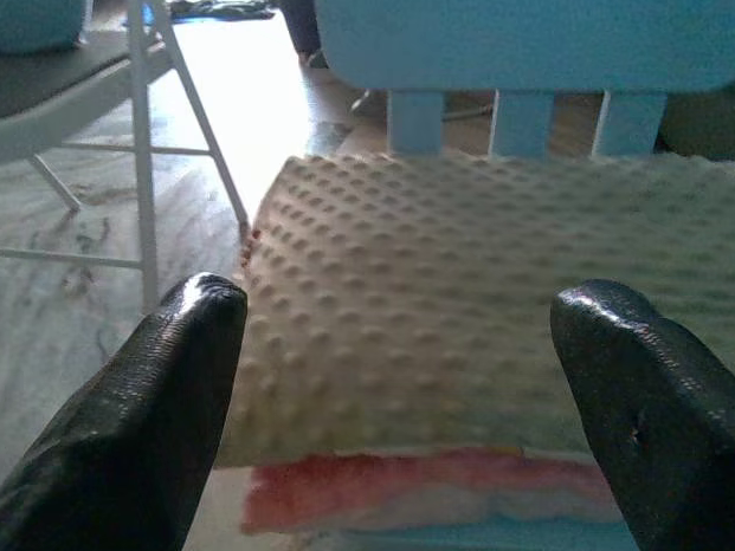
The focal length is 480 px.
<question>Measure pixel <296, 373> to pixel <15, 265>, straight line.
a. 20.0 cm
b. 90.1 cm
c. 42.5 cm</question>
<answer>b</answer>
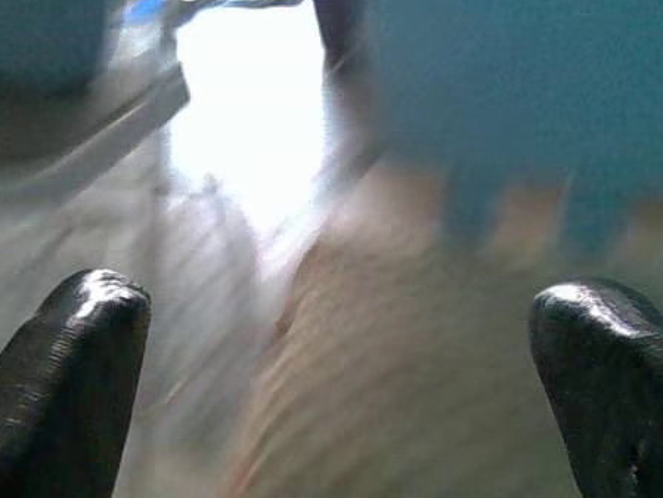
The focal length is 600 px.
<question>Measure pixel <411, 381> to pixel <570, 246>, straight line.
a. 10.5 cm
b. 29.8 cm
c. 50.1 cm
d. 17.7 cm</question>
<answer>d</answer>
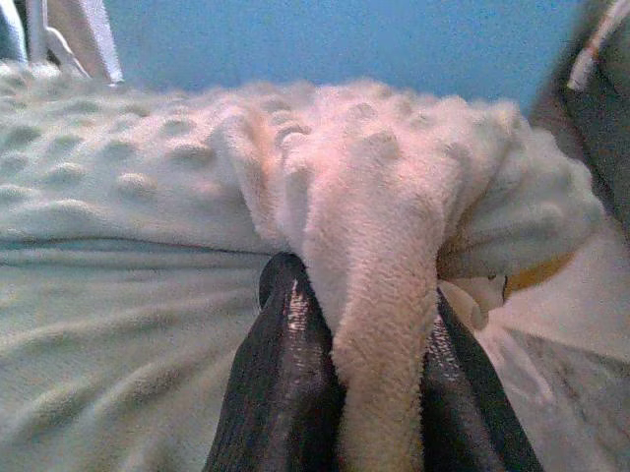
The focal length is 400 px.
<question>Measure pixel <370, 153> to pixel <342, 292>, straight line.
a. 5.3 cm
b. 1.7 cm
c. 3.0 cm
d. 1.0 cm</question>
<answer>c</answer>
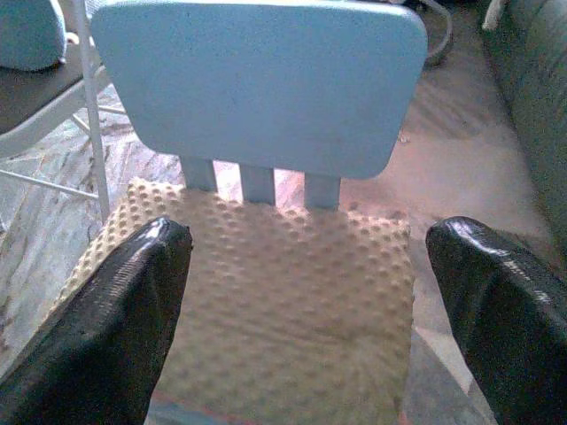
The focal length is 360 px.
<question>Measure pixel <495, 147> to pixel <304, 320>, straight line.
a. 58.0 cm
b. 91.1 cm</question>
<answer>b</answer>
